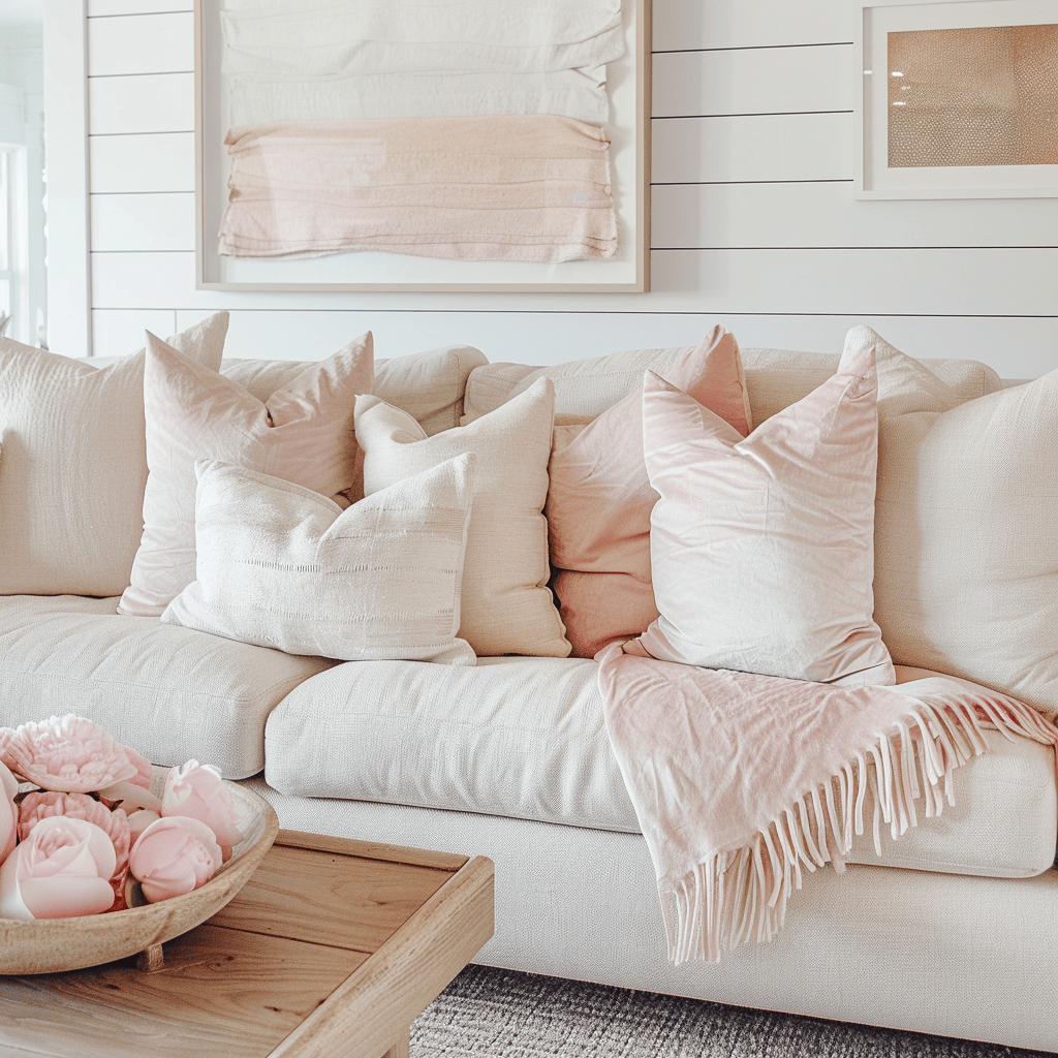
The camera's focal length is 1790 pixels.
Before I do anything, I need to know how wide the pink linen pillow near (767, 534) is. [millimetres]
428 millimetres.
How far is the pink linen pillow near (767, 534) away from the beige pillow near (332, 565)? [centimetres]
75.4 centimetres.
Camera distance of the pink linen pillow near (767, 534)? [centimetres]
301.2 centimetres.
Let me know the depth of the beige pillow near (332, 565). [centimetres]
311.0 centimetres.
